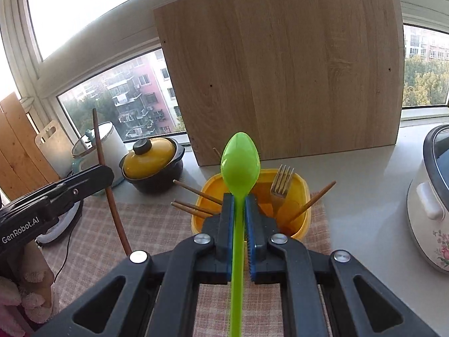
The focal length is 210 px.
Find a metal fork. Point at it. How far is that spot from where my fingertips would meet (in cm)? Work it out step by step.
Where the fingertips would meet: at (237, 201), depth ≈ 12.9 cm
Metal fork: at (283, 178), depth ≈ 26.8 cm
Forward = object depth - fingertip depth = 26.8 - 12.9 = 13.9 cm
Right of the fingertips ≈ 6.3 cm
Down from the fingertips ≈ 0.9 cm
Total distance = √(forward² + right² + down²) = √(13.9² + 6.3² + 0.9²) = 15.3 cm
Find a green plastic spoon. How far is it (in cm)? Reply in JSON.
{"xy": [240, 160], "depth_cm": 12.6}
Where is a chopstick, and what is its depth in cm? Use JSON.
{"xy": [198, 192], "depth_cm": 27.0}
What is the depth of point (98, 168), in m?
0.14
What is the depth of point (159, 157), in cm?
46.2
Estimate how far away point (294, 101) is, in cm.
42.3
